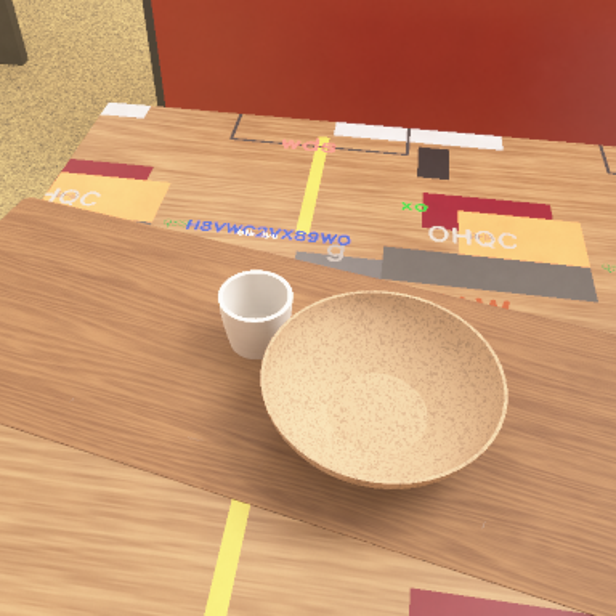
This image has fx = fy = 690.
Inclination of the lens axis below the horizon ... 45°
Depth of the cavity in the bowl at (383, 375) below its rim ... 37 mm
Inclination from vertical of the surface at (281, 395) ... 47°
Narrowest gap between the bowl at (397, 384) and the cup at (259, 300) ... 4 mm
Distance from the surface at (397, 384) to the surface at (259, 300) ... 114 mm
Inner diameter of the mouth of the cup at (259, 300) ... 44 mm
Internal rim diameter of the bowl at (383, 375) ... 144 mm
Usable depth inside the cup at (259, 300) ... 36 mm
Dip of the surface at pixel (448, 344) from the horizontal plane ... 46°
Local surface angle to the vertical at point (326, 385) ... 65°
